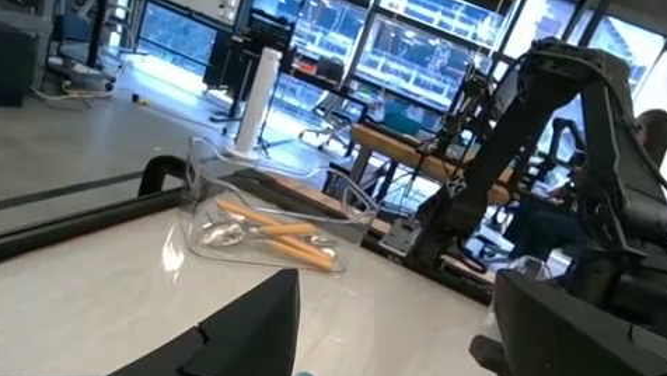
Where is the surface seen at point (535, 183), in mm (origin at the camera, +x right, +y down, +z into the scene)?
(1064, -25, 2330)

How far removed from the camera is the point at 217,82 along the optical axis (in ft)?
15.555

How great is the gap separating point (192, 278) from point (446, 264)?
439mm

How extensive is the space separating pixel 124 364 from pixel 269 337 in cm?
34.9

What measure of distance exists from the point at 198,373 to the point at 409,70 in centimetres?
450.2

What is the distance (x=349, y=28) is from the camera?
4422 mm

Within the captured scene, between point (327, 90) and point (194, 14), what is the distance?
1.768 meters

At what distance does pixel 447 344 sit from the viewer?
56.5 centimetres

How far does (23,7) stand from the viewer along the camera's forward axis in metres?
3.218

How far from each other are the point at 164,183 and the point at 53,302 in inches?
13.84

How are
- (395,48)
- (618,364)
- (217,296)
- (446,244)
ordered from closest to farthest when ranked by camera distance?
(618,364) < (217,296) < (446,244) < (395,48)

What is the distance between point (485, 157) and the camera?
2.194 feet

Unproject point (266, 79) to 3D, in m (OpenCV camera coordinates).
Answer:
(-0.496, -0.813, 3.487)

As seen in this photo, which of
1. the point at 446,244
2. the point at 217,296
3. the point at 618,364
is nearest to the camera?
the point at 618,364

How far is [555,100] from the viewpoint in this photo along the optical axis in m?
0.578

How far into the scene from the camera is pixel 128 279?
0.474 metres

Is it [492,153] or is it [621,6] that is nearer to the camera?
[492,153]

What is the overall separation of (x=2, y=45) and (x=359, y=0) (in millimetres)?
2872

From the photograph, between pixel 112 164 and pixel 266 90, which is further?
pixel 266 90

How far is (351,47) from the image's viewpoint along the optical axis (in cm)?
444.4

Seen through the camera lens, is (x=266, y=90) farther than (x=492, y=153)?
Yes

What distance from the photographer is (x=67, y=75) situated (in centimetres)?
356.1

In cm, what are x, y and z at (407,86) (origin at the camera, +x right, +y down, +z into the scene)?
(70.8, -96.7, 436.5)
